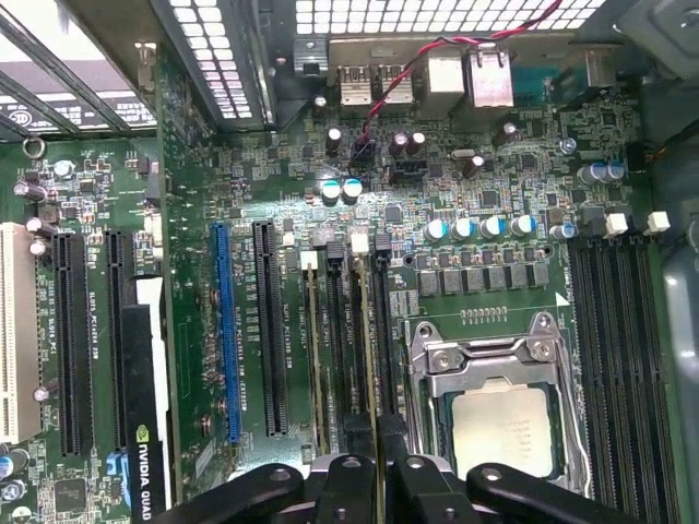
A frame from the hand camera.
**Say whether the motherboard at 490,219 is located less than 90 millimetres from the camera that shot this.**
no

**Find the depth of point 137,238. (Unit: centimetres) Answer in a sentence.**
Point 137,238 lies at roughly 18.5 centimetres from the camera.

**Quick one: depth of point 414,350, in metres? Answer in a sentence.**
Point 414,350 appears at a camera distance of 0.191 metres.

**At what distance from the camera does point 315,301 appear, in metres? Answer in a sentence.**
From where the picture was taken, point 315,301 is about 0.187 metres away.

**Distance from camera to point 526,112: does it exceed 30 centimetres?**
no

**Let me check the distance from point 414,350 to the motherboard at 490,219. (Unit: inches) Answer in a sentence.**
distance from point 414,350 to the motherboard at 490,219 is roughly 2.6 inches

